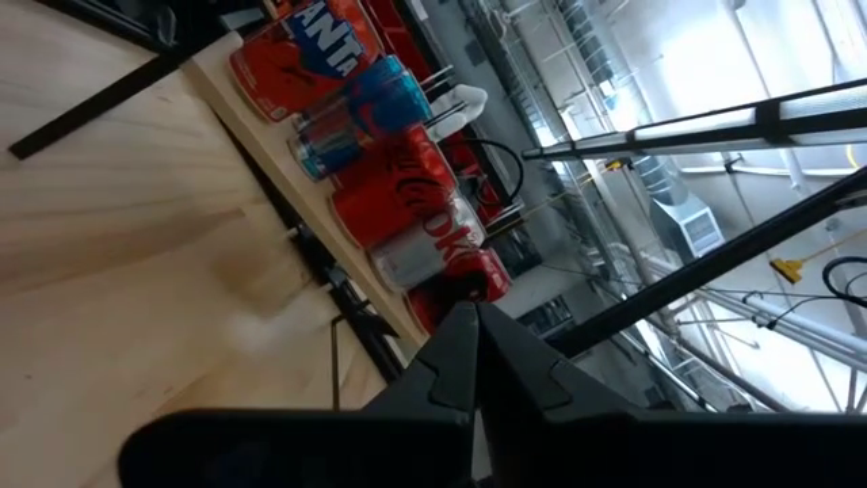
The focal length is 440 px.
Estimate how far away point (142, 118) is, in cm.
49.4
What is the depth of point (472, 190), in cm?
69.0
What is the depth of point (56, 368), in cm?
26.1
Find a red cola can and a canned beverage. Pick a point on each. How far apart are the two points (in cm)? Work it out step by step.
Red cola can: at (398, 194), depth ≈ 43.2 cm
Canned beverage: at (413, 256), depth ≈ 46.7 cm
Gap across the image ≈ 6.3 cm
Depth gap = 46.7 − 43.2 = 3.5 cm
Straight-line distance = √(gap across the image² + depth gap²) = √(6.3² + 3.5²) = 7.2 cm
